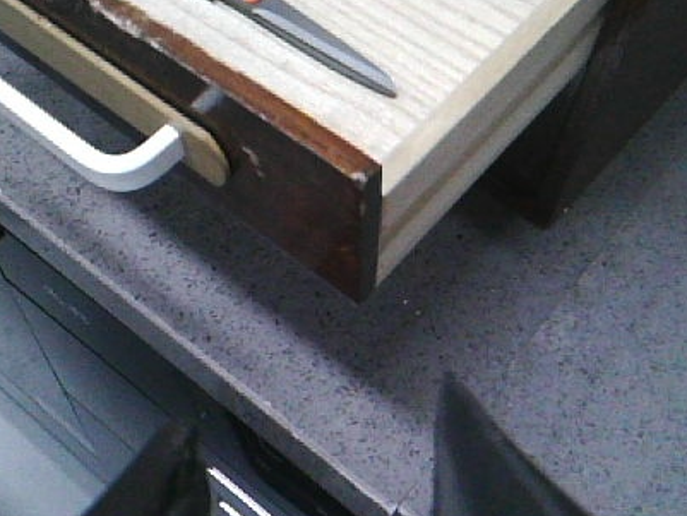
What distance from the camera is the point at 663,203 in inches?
18.26

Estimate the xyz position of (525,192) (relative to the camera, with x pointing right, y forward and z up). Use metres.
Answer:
(0.093, 0.439, 0.034)

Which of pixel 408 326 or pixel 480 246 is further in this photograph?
pixel 480 246

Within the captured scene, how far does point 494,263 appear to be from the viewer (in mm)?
437

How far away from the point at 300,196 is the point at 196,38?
12.2 cm

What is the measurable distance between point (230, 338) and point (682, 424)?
212 millimetres

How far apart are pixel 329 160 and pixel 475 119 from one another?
0.216ft

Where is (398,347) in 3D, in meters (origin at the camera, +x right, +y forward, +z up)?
(0.026, 0.408, -0.043)

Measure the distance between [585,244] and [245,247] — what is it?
17.7cm

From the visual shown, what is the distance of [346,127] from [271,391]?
5.26 inches

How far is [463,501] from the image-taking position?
99mm

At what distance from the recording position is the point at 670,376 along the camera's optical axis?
407 mm

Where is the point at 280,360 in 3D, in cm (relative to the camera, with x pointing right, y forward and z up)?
(-3.0, 40.2, -4.9)

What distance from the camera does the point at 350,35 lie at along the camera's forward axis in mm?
360

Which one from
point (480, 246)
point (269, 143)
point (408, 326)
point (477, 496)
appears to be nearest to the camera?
point (477, 496)

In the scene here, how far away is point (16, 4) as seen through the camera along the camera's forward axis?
1.008 ft

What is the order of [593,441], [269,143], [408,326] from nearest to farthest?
1. [269,143]
2. [593,441]
3. [408,326]

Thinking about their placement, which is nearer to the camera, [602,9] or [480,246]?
[602,9]

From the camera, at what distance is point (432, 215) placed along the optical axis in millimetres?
310

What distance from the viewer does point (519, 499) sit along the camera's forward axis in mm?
88

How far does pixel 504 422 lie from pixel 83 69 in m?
0.238

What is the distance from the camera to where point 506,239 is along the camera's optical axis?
0.446 metres

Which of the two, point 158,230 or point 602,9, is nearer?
point 602,9
